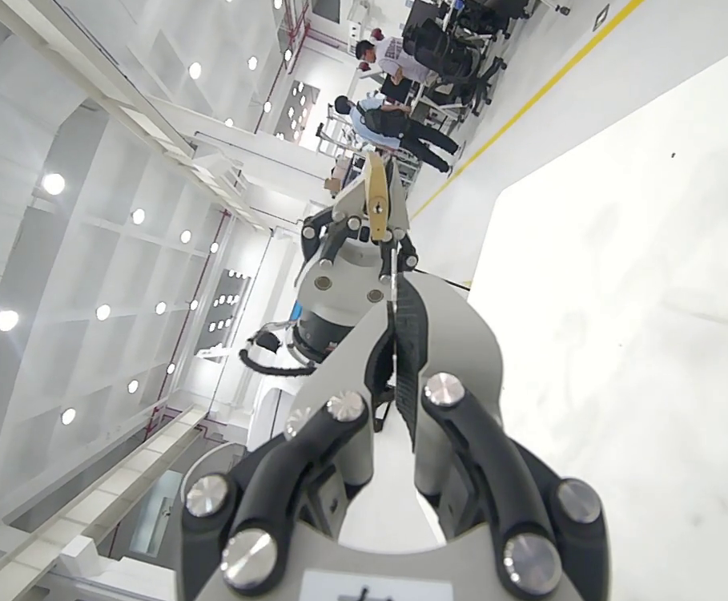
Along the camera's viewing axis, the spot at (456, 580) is 2.6 inches out.
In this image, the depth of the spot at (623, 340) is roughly 13.4 inches.
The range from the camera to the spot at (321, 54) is 292.9 inches.
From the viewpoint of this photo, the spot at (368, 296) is 11.4 inches away.
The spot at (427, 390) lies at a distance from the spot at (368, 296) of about 7.7 inches.
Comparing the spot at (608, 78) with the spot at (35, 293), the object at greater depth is the spot at (35, 293).
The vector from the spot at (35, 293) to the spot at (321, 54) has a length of 251.9 inches.
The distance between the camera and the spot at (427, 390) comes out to 3.8 inches.
